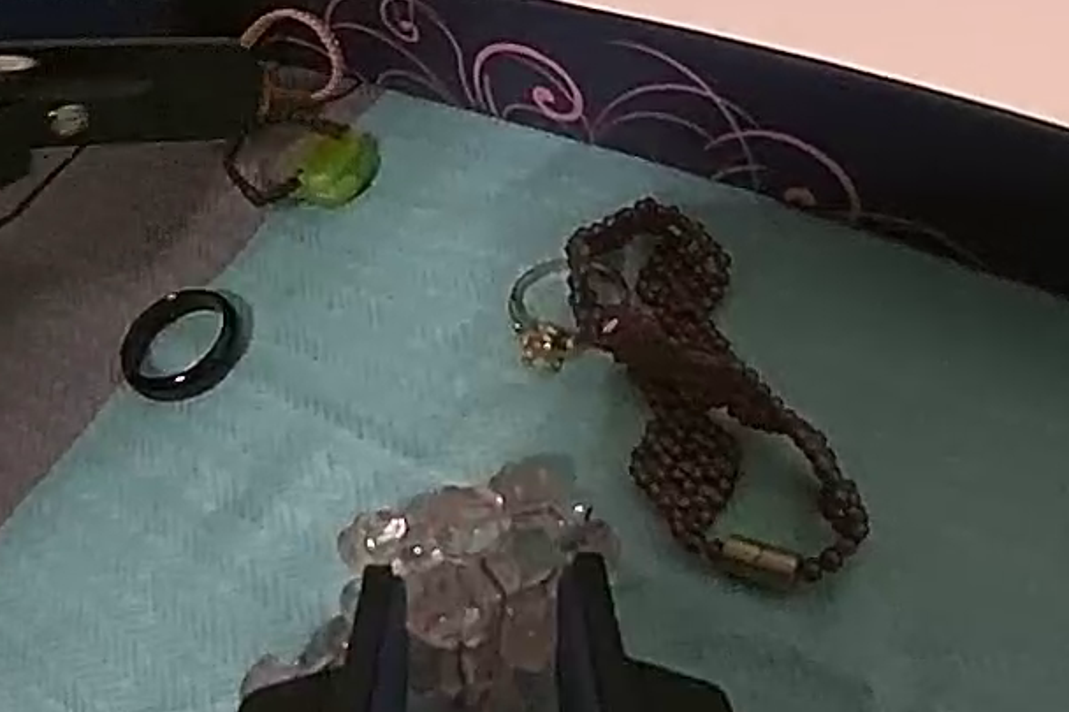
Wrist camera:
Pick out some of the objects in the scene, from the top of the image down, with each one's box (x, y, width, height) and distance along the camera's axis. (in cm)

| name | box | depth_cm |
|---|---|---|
| brown braided bracelet | [515, 199, 354, 390] | 16.5 |
| yellow stone ring | [506, 255, 71, 118] | 16.4 |

